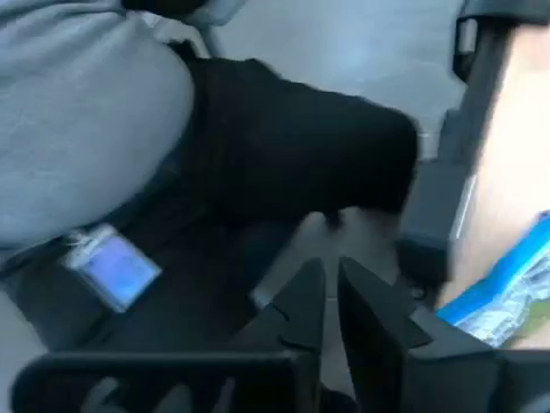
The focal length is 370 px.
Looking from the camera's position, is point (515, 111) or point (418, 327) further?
point (515, 111)

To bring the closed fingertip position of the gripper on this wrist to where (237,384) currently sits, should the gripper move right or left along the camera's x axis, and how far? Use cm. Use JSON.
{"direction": "left", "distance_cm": 1.9}

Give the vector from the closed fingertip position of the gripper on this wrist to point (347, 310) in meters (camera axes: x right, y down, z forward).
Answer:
(0.002, 0.006, -0.021)

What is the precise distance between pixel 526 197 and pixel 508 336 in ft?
0.249

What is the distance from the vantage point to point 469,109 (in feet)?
0.735

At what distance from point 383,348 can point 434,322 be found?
1.0cm

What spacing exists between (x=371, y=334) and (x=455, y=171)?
11.5 cm

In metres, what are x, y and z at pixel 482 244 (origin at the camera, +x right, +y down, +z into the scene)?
(0.109, 0.020, 0.188)

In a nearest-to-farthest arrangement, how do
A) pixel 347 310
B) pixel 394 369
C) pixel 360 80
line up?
pixel 394 369
pixel 347 310
pixel 360 80

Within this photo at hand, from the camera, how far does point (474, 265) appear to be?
18.5 cm

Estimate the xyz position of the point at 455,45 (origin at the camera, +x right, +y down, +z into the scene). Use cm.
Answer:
(12.8, -11.4, 25.5)

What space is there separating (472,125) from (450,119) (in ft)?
0.043

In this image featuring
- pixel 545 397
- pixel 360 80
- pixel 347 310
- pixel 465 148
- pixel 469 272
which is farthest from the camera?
pixel 360 80

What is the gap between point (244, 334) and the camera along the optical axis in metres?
0.064

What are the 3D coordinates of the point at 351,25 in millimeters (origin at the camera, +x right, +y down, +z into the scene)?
(265, -625, 1273)

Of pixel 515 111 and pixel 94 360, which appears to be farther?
pixel 515 111

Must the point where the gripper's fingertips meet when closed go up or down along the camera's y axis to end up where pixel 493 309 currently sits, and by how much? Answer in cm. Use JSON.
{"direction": "down", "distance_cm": 2.9}

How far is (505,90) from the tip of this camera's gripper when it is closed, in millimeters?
195

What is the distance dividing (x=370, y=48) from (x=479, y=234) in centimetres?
114.8

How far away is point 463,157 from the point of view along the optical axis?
0.210 metres

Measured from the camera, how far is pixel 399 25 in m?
1.203

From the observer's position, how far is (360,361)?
0.257 ft

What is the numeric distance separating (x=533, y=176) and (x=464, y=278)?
71 millimetres

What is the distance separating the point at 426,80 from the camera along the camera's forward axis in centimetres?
106.4

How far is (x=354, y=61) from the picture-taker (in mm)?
1187

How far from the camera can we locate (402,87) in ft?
3.544

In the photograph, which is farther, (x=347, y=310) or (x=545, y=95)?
(x=545, y=95)
